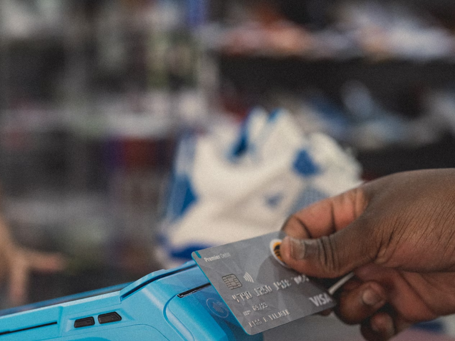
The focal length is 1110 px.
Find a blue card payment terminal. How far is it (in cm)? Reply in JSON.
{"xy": [102, 324], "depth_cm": 56.6}
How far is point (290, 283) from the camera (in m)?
0.600
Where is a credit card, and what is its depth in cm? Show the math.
Location: (263, 283)
Edge pixels: (192, 255), (330, 307)
Size in pixels = sqrt((330 - 192)^2 + (307 - 255)^2) = 147 px
Actual size: about 7.7 cm
Depth = focal length * actual size / size in pixels = 1110 * 7.7 / 147 = 58.1 cm
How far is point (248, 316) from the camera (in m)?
0.553
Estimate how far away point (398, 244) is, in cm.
64.6
